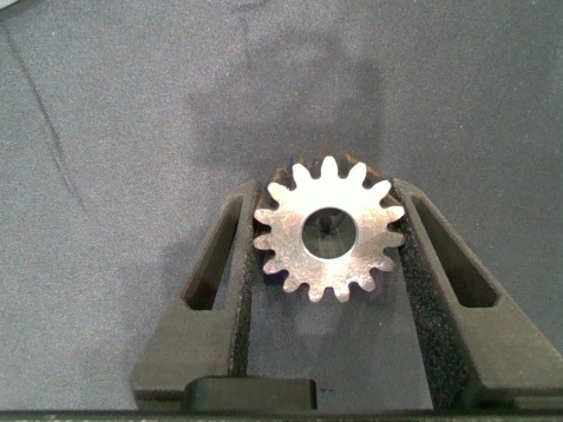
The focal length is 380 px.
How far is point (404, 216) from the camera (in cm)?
10.3
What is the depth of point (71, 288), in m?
0.137
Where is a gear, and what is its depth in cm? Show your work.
Location: (331, 204)
Endpoints: (329, 157), (329, 287)
Apparent span = 287 - 157 = 130 px
Actual span: about 3.4 cm
Distance = focal length * actual span / apparent span = 380 * 3.4 / 130 = 9.9 cm
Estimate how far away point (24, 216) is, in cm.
13.0
